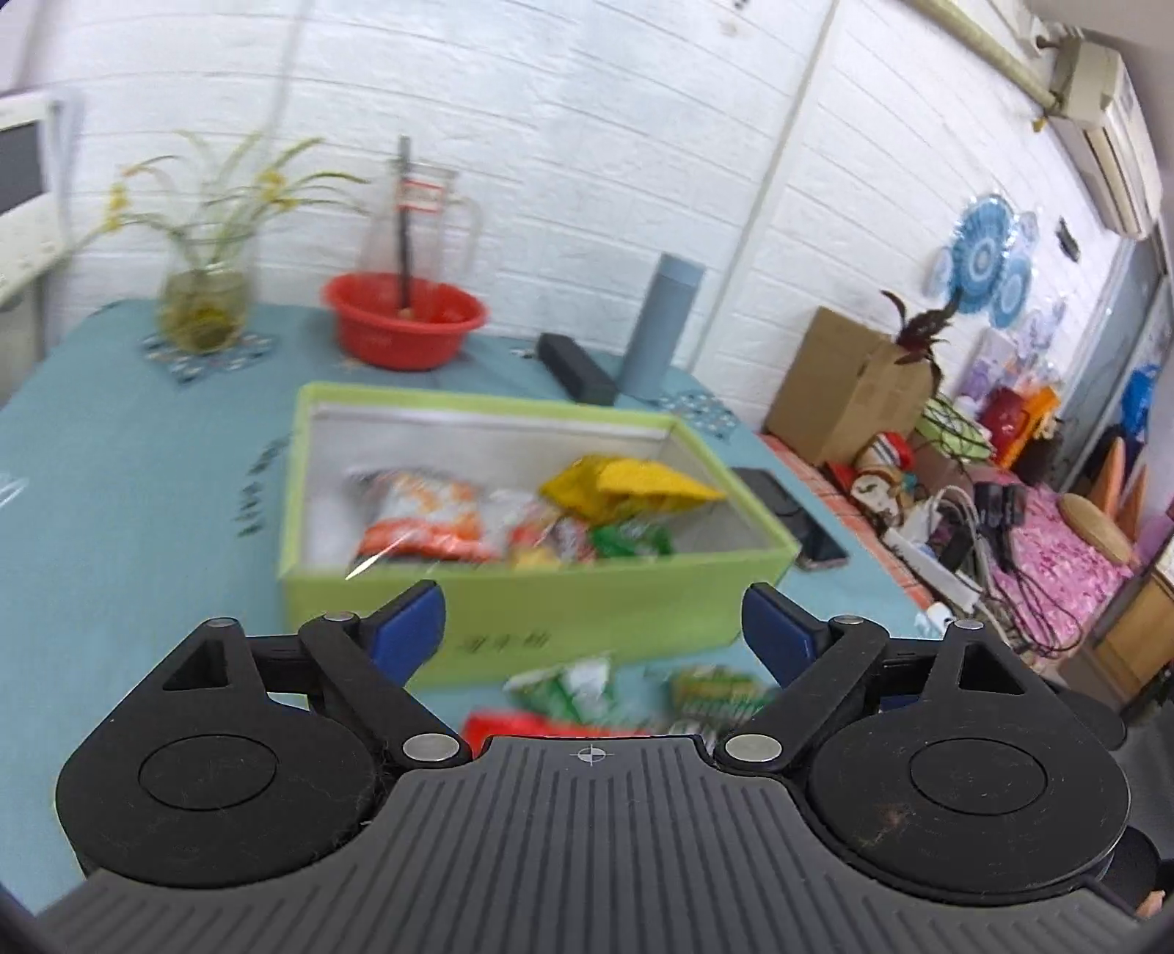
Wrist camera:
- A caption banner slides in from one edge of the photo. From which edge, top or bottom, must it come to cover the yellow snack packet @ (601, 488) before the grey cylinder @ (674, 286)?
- bottom
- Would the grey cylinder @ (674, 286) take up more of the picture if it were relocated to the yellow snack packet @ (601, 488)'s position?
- yes
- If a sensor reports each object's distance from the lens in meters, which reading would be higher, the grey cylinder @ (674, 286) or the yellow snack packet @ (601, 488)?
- the grey cylinder
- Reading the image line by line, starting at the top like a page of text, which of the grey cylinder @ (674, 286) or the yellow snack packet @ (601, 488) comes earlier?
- the grey cylinder
